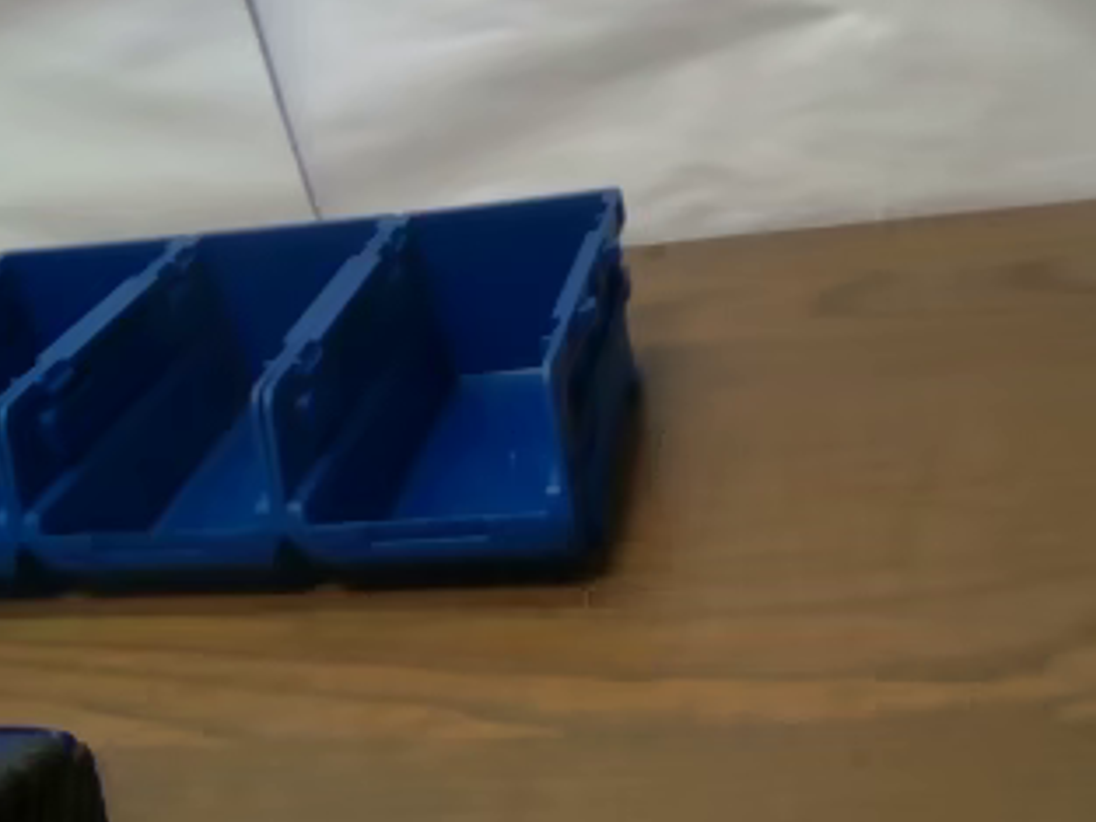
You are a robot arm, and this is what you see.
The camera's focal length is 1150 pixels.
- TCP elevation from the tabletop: 17 centimeters
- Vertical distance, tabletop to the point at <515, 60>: 11 centimeters
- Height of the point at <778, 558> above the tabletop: 0 centimeters
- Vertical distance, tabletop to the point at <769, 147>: 5 centimeters
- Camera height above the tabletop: 25 centimeters
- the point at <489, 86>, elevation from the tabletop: 10 centimeters
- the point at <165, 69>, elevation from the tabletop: 13 centimeters
